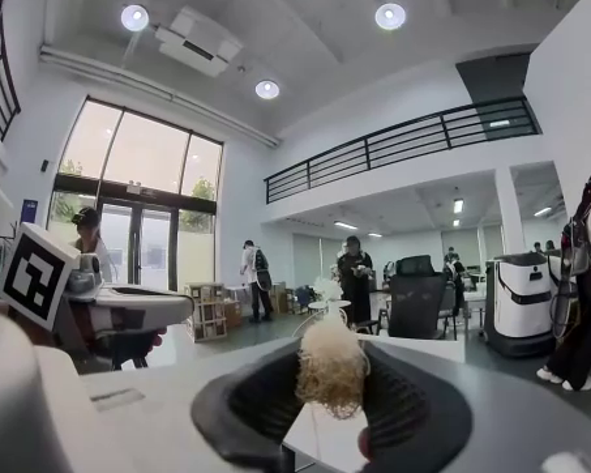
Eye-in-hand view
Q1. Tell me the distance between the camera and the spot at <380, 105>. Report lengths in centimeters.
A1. 343

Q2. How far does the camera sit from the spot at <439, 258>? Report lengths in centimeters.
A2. 510

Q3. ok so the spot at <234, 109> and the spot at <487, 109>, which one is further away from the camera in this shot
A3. spot at <234, 109>

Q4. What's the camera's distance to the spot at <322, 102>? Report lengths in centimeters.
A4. 428

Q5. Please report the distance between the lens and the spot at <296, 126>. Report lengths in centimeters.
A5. 492

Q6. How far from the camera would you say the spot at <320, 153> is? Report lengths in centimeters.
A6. 429

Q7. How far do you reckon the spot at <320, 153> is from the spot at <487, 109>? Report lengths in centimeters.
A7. 344

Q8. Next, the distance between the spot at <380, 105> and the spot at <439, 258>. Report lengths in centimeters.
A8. 474

